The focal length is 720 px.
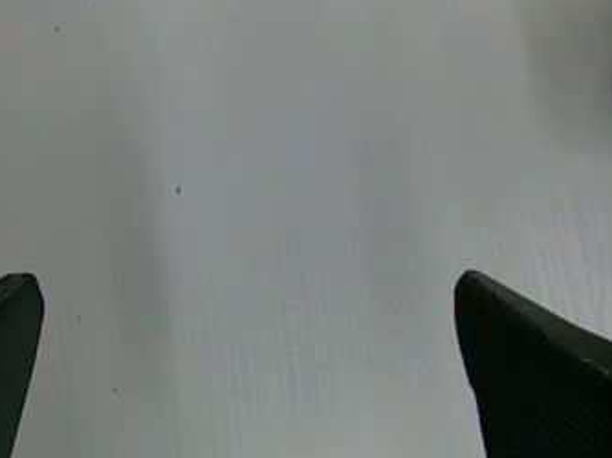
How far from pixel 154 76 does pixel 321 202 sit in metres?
0.107

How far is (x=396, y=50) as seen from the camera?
1.196 ft

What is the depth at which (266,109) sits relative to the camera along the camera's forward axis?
0.361 metres

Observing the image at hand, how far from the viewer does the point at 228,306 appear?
355mm

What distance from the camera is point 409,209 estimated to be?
0.360m

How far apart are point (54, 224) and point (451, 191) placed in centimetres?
20.0

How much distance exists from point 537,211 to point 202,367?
181 millimetres

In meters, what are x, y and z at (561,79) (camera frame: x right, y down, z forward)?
(0.127, -0.075, 0.366)

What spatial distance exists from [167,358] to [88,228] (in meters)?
0.076

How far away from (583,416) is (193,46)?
12.08 inches

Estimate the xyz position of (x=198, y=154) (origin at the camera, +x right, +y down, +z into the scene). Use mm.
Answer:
(-54, -38, 358)

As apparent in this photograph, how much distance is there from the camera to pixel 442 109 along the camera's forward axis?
363mm

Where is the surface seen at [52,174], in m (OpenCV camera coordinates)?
(-0.130, -0.028, 0.356)

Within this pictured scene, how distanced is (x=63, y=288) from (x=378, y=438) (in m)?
0.172

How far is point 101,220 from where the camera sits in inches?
13.98

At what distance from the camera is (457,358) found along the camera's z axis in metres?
0.356

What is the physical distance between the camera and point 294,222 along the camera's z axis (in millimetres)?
358

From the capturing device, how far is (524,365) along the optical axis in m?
0.114
